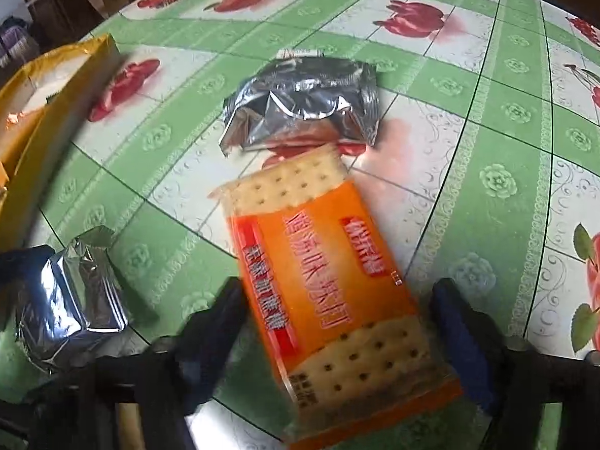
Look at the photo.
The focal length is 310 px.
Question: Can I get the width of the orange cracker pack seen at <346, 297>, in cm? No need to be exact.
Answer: Somewhere near 5cm.

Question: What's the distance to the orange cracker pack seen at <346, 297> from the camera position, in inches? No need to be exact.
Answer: Roughly 4in from the viewpoint.

